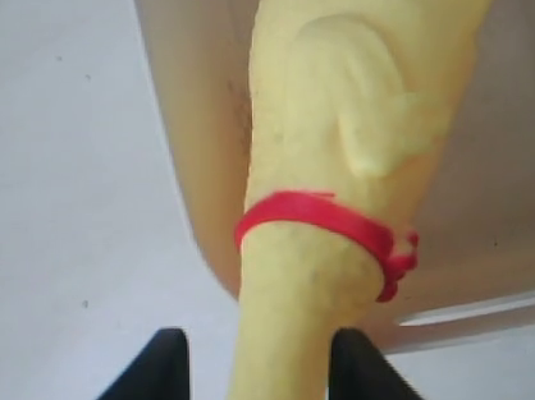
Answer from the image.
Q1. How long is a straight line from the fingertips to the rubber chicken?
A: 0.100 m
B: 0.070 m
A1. A: 0.100 m

